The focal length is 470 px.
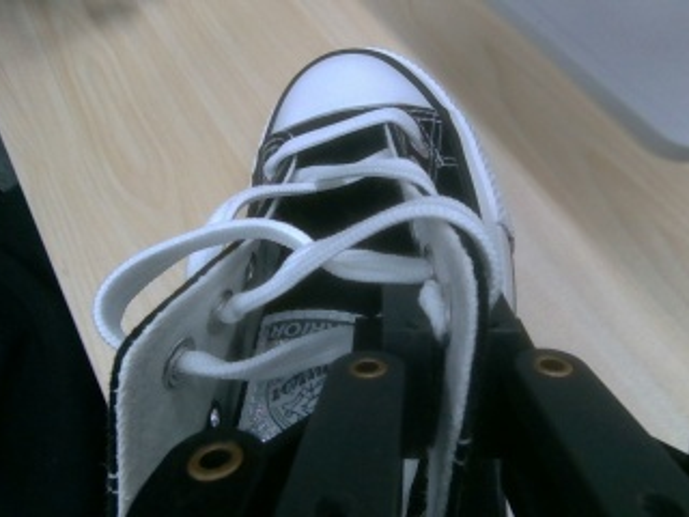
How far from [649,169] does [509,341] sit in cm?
19.4

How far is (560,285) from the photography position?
206 mm

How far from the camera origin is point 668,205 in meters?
0.21

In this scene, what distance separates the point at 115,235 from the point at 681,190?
0.942 ft

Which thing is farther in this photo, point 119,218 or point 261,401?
point 119,218

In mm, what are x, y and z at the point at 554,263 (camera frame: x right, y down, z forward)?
(98, 3, 210)

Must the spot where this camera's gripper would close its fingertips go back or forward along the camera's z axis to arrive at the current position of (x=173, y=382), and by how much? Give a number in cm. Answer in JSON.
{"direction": "back", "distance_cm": 2.0}

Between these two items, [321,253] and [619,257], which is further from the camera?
[619,257]

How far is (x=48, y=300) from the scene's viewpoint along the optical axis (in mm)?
326

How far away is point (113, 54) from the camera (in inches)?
12.14

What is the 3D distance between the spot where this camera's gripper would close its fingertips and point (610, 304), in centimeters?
13.4

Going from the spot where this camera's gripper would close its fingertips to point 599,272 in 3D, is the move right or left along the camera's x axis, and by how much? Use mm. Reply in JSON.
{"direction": "right", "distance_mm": 98}

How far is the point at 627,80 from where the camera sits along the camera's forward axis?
22.7 centimetres

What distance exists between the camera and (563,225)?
21.6cm

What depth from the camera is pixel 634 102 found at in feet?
0.73

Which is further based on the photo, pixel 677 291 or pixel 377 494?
pixel 677 291

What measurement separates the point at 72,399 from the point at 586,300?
300mm

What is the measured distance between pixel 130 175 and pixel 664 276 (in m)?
0.28

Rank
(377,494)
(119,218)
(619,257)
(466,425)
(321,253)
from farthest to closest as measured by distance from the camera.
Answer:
(119,218) > (619,257) > (321,253) > (466,425) > (377,494)

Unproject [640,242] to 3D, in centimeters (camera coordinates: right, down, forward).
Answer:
(13.8, -0.8, 20.6)

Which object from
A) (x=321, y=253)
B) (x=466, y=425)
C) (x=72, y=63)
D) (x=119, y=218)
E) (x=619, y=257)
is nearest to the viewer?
(x=466, y=425)

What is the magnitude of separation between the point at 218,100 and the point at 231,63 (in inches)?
1.08

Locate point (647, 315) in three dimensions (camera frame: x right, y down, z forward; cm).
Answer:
(13.4, 2.5, 19.5)

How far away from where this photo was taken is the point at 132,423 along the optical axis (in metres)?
0.08

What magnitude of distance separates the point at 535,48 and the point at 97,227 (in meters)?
0.26

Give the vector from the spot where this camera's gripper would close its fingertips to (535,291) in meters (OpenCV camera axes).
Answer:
(0.068, 0.009, 0.096)

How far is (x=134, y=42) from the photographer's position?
30.9 centimetres
